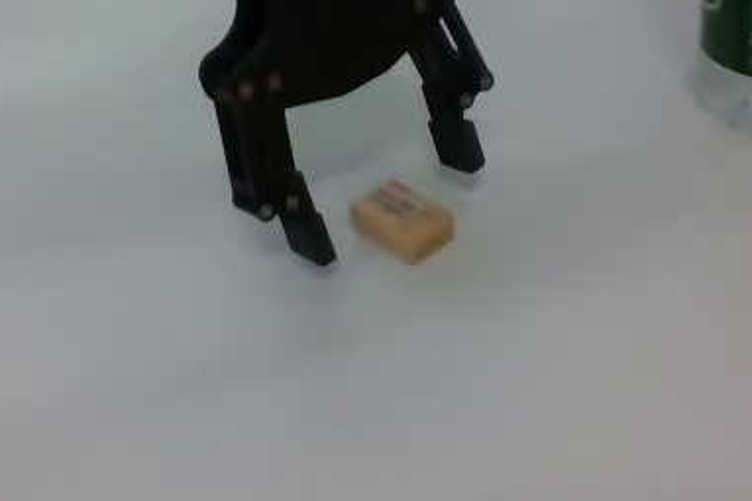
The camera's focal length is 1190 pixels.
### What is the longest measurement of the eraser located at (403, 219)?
1.4 in

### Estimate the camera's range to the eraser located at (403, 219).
16.6 in

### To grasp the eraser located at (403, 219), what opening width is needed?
0.9 in

